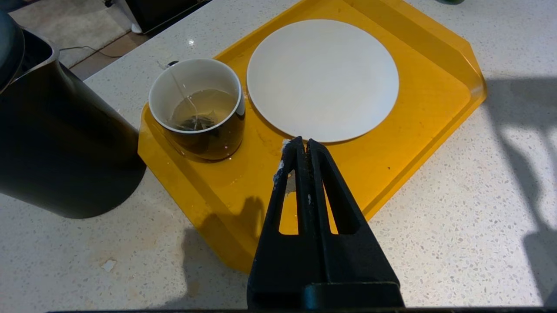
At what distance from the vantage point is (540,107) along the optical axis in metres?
0.378

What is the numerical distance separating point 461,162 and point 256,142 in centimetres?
25.3

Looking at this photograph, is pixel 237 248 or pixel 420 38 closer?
pixel 237 248

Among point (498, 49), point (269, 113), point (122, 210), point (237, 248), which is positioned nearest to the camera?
point (237, 248)

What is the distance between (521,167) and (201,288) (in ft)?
1.304

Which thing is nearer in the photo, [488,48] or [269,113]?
[269,113]

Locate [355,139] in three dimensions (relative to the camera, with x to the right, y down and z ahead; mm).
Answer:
(96, -25, 358)

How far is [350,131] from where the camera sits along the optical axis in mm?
354

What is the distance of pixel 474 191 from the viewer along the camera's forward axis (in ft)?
1.086

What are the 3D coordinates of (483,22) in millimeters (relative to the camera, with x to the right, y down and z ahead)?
(322, -215, 443)

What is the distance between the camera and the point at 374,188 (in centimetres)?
33.1

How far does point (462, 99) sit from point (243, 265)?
355mm

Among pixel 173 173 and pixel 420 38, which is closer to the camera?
pixel 173 173

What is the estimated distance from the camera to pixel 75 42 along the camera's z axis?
4.885 feet

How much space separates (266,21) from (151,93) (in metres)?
0.251

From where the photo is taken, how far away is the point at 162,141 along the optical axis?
33.5cm

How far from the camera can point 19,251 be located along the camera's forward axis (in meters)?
0.301

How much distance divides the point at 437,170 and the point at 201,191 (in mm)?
278

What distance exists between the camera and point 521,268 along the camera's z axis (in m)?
0.297

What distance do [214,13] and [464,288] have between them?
49.3 centimetres

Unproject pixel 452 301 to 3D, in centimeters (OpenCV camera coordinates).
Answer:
(17.5, 14.3, 28.3)

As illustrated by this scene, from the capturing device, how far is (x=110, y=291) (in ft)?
0.936

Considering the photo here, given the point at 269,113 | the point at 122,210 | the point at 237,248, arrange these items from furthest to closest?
1. the point at 269,113
2. the point at 122,210
3. the point at 237,248
